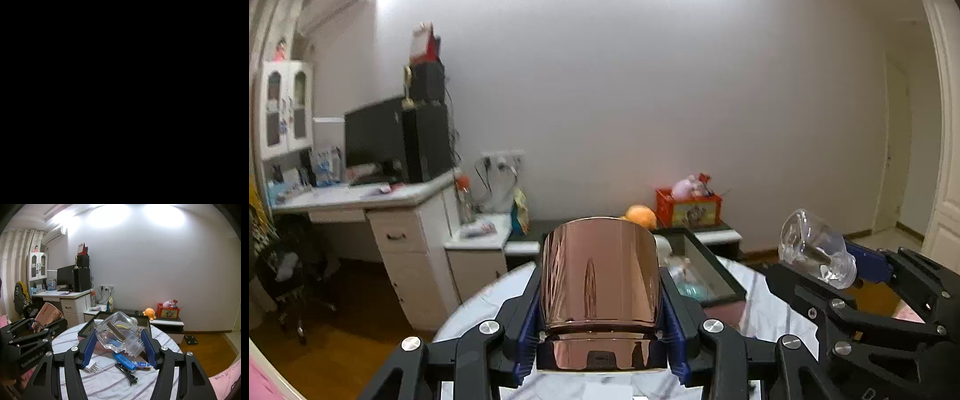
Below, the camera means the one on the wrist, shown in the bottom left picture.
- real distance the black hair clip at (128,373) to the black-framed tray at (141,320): 30.8 cm
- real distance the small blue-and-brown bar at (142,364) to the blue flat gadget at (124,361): 5.8 cm
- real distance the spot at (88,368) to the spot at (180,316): 164.2 cm
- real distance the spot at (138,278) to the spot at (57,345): 133.9 cm
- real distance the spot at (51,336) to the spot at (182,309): 171.1 cm
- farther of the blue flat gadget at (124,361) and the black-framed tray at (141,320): the black-framed tray
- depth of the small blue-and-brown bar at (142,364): 24.0 cm
